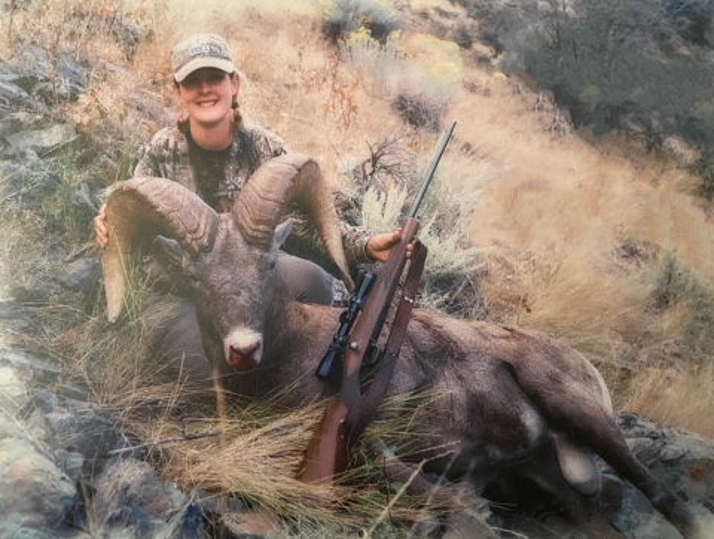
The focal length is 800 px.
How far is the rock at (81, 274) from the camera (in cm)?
348.4
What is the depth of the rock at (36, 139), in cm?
371.0
